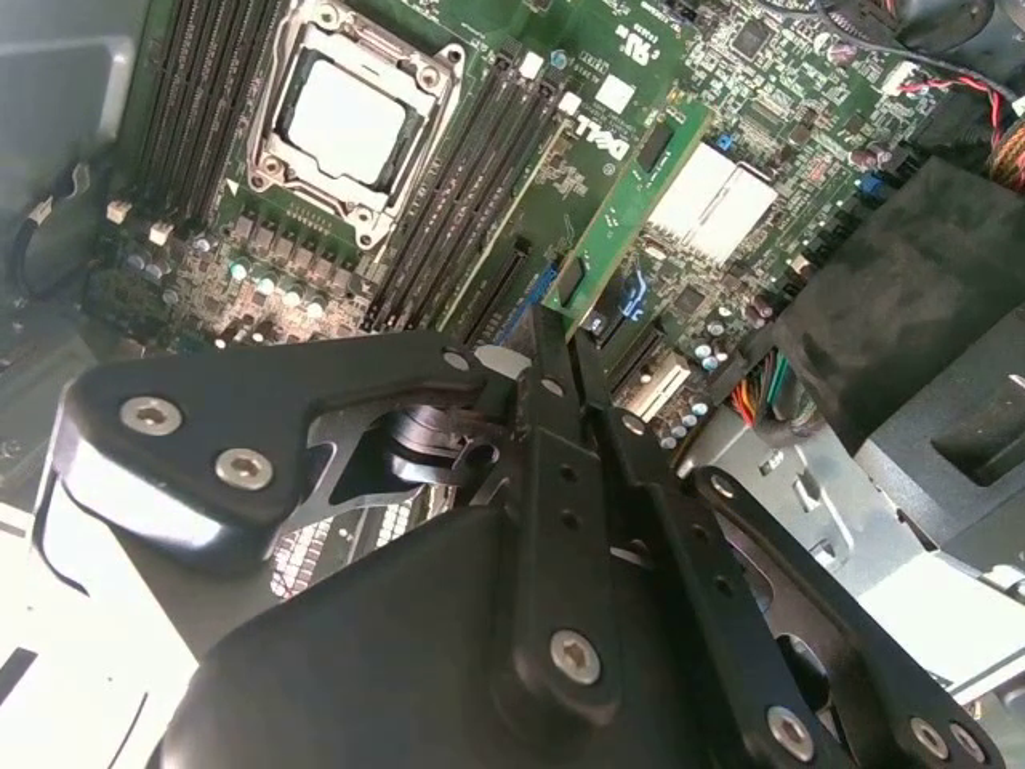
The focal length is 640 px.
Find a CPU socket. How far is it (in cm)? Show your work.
Location: (357, 108)
Endpoints: (265, 95), (432, 155)
Apparent size = sqrt((432 - 265)^2 + (155 - 95)^2) = 177 px
True size: about 7.6 cm
Distance = focal length * true size / apparent size = 640 * 7.6 / 177 = 27.5 cm
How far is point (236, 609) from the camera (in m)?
0.071
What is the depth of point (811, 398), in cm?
27.1
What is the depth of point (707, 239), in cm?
29.2
